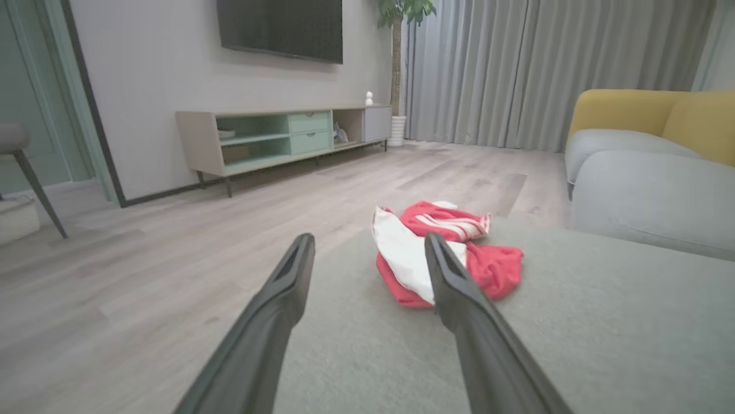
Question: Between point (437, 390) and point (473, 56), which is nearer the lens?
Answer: Point (437, 390) is closest.

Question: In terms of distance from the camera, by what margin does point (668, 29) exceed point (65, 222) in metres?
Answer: About 0.97 metres further away.

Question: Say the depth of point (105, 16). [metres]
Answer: About 1.30 metres from the camera.

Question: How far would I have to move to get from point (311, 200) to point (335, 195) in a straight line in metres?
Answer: Looks like 0.17 metres.

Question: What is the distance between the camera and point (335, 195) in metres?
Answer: Point (335, 195) sits about 1.80 metres away.

